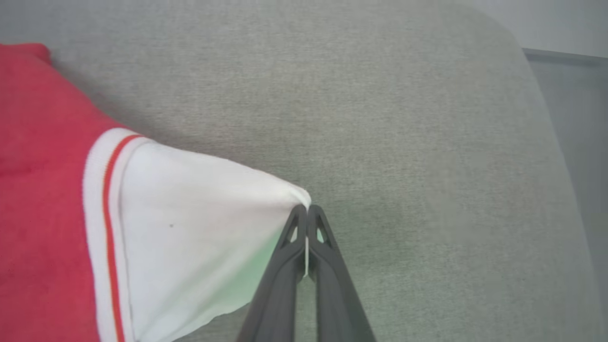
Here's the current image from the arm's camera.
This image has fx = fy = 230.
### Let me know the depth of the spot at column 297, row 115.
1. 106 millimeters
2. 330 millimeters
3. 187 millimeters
3. 187 millimeters

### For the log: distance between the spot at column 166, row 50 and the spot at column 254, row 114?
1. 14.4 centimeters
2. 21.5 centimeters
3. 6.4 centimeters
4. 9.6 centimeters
4. 9.6 centimeters

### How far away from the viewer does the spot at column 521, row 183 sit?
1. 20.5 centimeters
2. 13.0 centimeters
1. 20.5 centimeters

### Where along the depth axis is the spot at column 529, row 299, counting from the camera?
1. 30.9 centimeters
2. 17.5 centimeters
2. 17.5 centimeters

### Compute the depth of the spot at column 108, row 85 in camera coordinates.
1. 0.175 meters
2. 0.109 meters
1. 0.175 meters

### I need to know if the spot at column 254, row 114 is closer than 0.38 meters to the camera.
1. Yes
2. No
1. Yes

